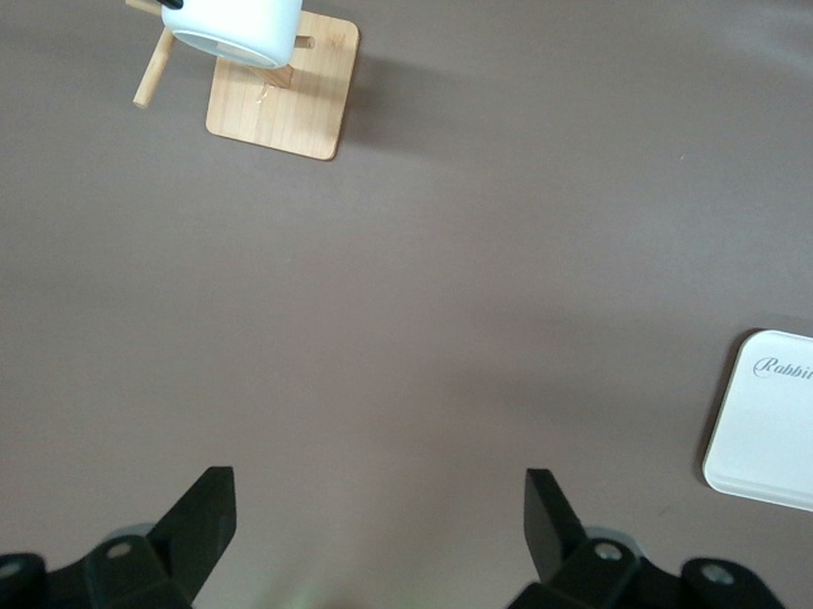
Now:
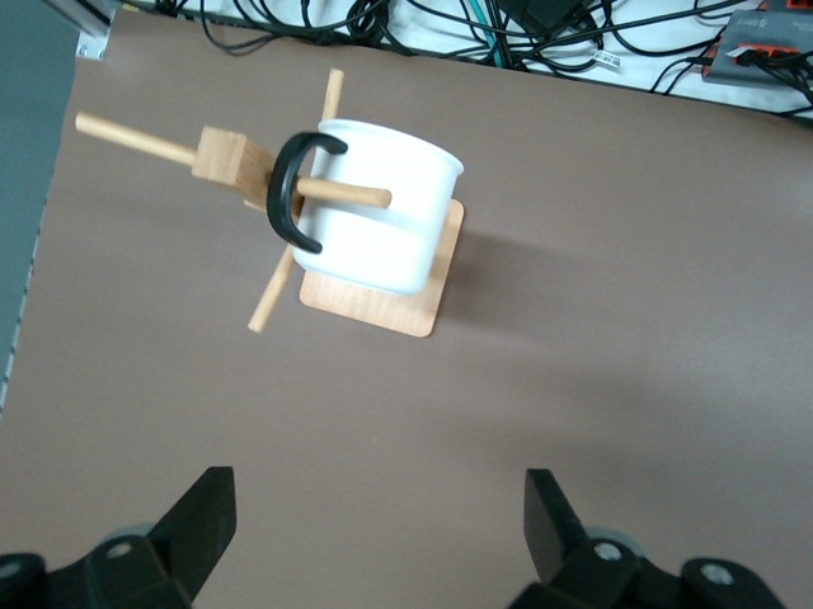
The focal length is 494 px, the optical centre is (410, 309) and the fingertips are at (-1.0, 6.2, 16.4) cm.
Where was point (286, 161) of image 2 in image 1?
out of view
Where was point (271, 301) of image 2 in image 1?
[154, 80]
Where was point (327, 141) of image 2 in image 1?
out of view
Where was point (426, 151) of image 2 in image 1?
out of view
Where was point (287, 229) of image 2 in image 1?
out of view
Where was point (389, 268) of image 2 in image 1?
[250, 20]
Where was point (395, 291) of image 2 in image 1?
[259, 51]
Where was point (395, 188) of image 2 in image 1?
out of view
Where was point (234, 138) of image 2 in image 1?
out of view
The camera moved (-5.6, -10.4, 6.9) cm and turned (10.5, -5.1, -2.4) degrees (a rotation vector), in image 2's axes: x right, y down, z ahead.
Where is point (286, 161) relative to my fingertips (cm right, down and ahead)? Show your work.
In image 1: out of view, so can't triangulate
Depth by eye ≈ 25.2 cm
Right of the camera = (x - centre x) × depth / focal length = (286 - 410) × 25.2 / 494 = -6.3 cm
Down from the camera = (y - centre y) × depth / focal length = (161 - 309) × 25.2 / 494 = -7.5 cm
From the fingertips = (right, down, depth) - fingertips = (-6.3, -7.5, 25.2) - (-1.0, 6.2, 16.4) = (-5.3, -13.7, 8.8) cm
If I closed now, would that point be between the fingertips? no
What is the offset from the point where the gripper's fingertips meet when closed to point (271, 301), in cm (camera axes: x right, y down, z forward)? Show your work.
In image 1: (154, 80)
Lens distortion: small
Without the rotation = (154, 80) rotated by (-10.5, 5.1, 2.4) degrees = (228, 180)
Disparity in y = 180 - 301 = -121 px
Pixels from centre = 180 - 309 = -129 px
Depth = (focal length × move down - pixels from centre × move ahead) / disparity = (494 × (-10.4) - (-129) × 6.9) / (-121) = (-5137.6 - (-890.1)) / (-121) = -4247.5 / (-121) = 35.1 cm
Right of the camera = (x - centre x) × depth / focal length = (271 - 410) × 35.1 / 494 = -9.9 cm
Down from the camera = (y - centre y) × depth / focal length = (301 - 309) × 35.1 / 494 = -0.6 cm
From the fingertips = (right, down, depth) - fingertips = (-9.9, -0.6, 35.1) - (-1.0, 6.2, 16.4) = (-8.9, -6.8, 18.7) cm
If I closed now, would that point be between the fingertips? no
